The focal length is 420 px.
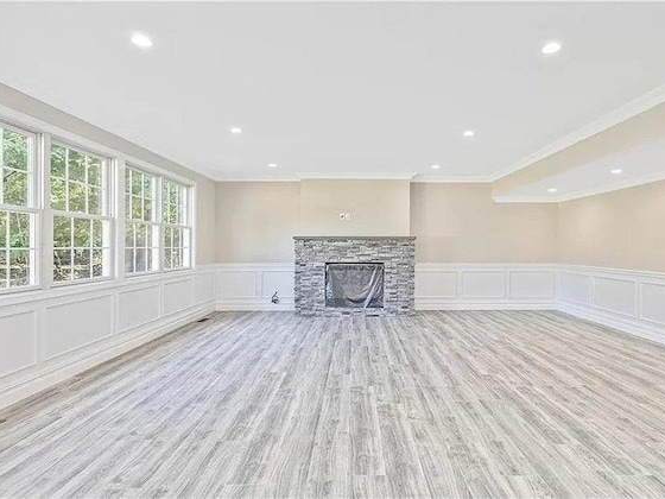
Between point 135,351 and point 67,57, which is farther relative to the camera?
point 135,351

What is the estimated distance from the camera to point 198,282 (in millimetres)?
7507

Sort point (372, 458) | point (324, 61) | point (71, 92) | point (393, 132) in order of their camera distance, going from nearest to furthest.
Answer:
point (372, 458) < point (324, 61) < point (71, 92) < point (393, 132)

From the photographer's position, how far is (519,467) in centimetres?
244

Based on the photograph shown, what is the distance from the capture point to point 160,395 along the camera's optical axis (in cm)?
368

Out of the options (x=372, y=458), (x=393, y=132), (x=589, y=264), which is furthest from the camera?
(x=589, y=264)

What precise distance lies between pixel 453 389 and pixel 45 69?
421 centimetres

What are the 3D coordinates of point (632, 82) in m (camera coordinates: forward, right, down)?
(3.38, 2.41, -1.34)

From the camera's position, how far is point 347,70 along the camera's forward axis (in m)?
3.20

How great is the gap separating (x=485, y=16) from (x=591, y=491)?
2.65 meters

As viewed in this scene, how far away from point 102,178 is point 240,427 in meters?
3.51

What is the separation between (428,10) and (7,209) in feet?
11.5

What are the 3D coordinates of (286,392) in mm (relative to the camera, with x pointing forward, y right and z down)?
(3729, -400, 1254)

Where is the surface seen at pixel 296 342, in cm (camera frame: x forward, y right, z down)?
(570, -48, 125)

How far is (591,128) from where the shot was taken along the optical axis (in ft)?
15.0

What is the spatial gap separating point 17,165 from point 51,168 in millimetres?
413

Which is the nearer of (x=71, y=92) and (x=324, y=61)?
(x=324, y=61)

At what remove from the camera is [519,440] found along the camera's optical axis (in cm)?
279

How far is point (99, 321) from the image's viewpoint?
182 inches

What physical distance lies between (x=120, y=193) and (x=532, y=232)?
733cm

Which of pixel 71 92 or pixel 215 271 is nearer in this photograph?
pixel 71 92

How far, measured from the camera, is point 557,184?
6645 millimetres

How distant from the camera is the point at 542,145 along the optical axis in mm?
5501
